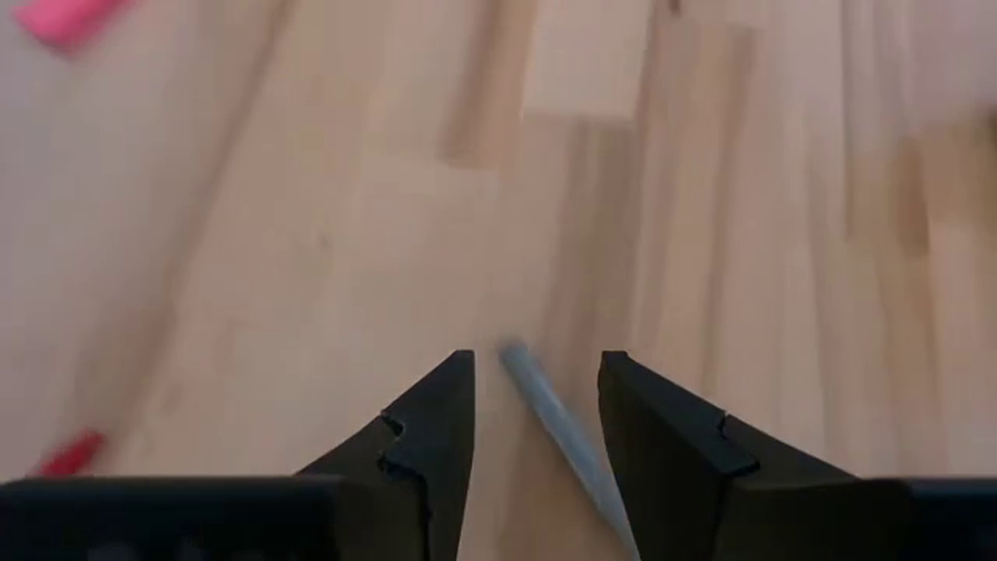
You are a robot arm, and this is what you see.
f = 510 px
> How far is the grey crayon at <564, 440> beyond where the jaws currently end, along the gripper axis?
0.8 in
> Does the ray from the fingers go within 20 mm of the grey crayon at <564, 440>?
Nope
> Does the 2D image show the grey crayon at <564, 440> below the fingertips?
Yep
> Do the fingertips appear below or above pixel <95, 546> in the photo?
Above
